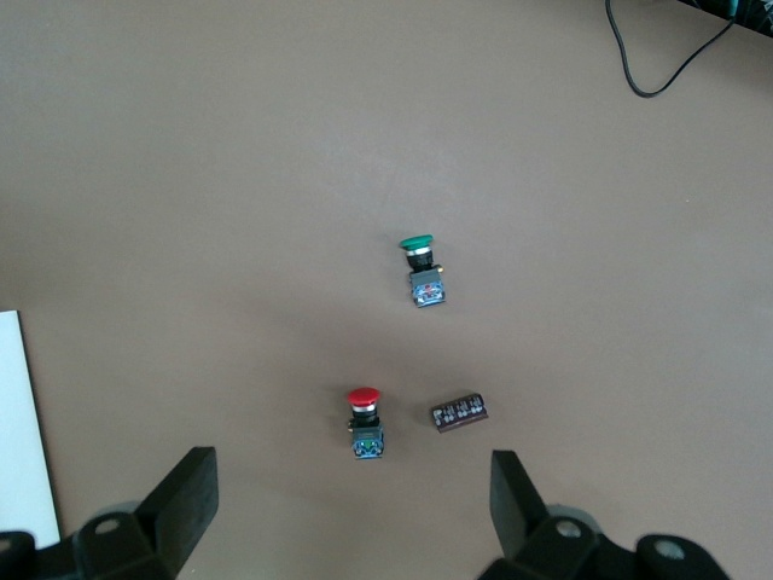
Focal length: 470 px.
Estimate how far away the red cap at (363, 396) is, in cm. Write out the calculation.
Physical span ≈ 3.5 cm
Opposite edges: (348, 396), (378, 396)
Span in the image = 378 − 348 = 30 px
Depth = focal length × physical span ÷ span in the image = 470 × 3.5 ÷ 30 = 54.8 cm
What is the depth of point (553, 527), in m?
0.11
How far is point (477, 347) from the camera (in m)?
0.56
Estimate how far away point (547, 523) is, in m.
0.11
